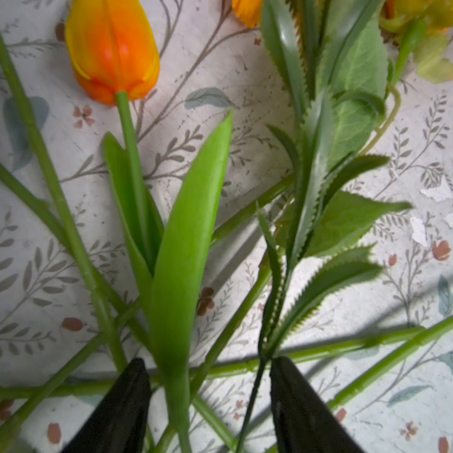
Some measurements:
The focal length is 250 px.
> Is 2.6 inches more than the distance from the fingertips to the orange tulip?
No.
